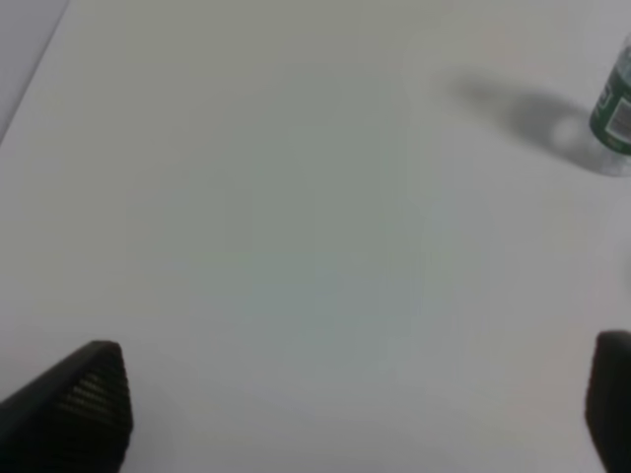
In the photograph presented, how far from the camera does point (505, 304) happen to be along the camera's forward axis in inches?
13.92

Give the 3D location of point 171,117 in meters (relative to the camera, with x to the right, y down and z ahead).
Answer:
(-0.111, -0.089, 0.466)

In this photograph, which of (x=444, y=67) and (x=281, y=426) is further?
(x=444, y=67)

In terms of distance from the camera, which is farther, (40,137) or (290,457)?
(40,137)

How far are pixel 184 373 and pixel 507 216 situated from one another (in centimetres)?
22.7

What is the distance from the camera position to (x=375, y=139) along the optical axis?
1.469ft

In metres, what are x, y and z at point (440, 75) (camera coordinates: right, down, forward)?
(0.104, -0.130, 0.497)

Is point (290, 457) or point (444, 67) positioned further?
point (444, 67)

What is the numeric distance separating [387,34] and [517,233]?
23.9 cm

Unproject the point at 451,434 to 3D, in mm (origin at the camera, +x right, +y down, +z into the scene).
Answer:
(69, 101, 305)

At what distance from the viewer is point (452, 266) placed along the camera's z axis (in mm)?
372

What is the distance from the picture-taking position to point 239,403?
0.316 m

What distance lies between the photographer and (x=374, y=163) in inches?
16.99

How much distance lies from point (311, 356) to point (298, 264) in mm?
64

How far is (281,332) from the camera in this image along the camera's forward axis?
343 millimetres

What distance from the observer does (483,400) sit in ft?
1.036

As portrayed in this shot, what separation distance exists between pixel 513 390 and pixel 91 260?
10.24 inches

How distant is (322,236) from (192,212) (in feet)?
0.296

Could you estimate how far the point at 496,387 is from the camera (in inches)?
12.61

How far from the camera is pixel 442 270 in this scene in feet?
1.213

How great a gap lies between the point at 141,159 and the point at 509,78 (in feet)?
0.980
